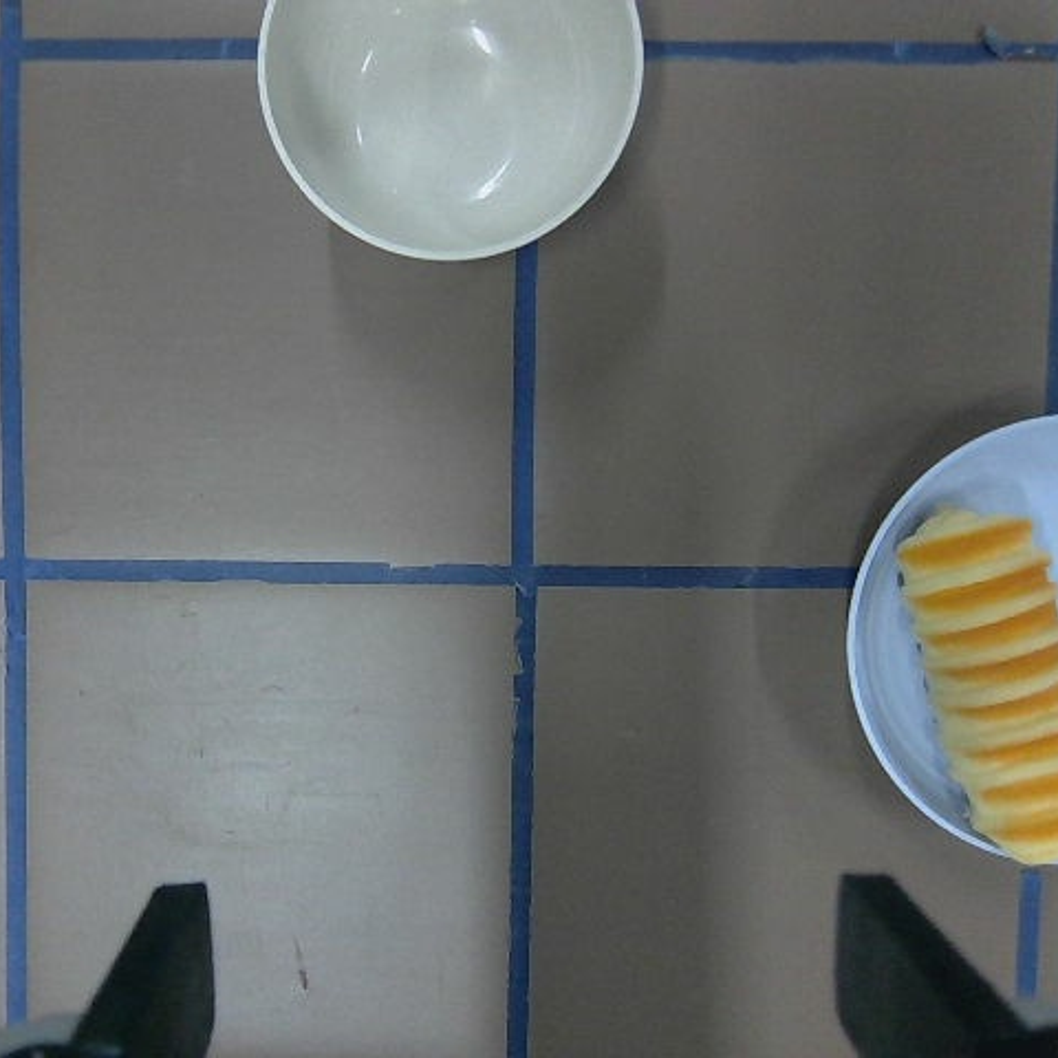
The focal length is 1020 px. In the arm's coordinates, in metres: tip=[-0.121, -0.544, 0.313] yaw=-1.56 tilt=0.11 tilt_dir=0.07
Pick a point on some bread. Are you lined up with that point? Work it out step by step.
Bread: pixel (1010, 713)
Going straight down, the gripper lands at: (475, 653)
Offset right in the image: about 0.225 m
Offset up in the image: about -0.024 m
Image right, in the arm's axes = (cos(yaw), sin(yaw)) = (cos(-1.56), sin(-1.56)) = (0.011, -1.000)
Image up, in the arm's axes = (-sin(yaw), cos(yaw)) = (1.000, 0.011)
Move = offset right * image right + offset up * image up = 0.225 * (0.011, -1.000) + (-0.024) * (1.000, 0.011) = (-0.022, -0.225) m
New position = tip + move = (-0.121, -0.544) + (-0.022, -0.225) = (-0.143, -0.769) m
Length of the move = sqrt((-0.022)^2 + (-0.225)^2) = 0.226 m
Lined up (within 0.02 m)? 0.226 >= 0.02, so no
